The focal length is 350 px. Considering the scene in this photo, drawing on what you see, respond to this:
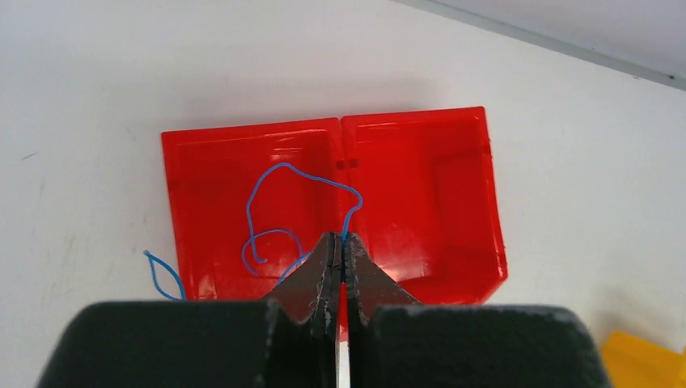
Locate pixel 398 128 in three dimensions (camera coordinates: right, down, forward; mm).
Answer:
(38, -52, 265)

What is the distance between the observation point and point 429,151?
0.337 metres

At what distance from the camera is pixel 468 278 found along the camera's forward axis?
31.3 centimetres

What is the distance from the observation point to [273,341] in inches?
1.36

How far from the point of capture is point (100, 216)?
28.2 cm

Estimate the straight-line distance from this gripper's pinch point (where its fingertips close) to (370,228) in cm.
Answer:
18.1

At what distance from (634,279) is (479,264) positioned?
0.815 ft

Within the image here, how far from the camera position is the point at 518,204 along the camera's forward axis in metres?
0.371

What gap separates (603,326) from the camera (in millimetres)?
392

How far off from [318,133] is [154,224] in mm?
162

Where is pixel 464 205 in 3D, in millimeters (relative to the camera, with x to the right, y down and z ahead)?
(102, 7, 307)

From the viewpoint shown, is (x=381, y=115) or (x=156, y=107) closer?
(x=381, y=115)

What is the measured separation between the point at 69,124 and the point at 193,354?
334mm

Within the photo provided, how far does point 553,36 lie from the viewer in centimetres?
38.5

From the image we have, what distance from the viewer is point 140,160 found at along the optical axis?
0.290 m

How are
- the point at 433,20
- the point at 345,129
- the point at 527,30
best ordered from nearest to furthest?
1. the point at 345,129
2. the point at 433,20
3. the point at 527,30

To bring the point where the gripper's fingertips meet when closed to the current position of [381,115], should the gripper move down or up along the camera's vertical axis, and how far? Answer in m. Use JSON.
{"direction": "up", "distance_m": 0.077}

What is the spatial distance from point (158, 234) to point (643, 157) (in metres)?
0.530

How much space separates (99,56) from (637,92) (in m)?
0.565

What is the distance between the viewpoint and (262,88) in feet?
1.028

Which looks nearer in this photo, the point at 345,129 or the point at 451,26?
the point at 345,129

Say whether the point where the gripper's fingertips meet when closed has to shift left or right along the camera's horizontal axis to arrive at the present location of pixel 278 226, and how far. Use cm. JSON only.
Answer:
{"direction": "left", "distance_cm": 6.0}

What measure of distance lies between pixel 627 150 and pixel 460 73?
0.230 meters

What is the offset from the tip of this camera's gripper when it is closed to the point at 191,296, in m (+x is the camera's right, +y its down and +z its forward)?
(-0.100, 0.045, 0.076)

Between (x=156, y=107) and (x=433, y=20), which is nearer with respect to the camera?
(x=156, y=107)

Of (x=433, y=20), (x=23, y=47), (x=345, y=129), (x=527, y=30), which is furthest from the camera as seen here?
(x=527, y=30)

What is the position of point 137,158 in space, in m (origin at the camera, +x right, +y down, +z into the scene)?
(-0.175, -0.033, 0.289)
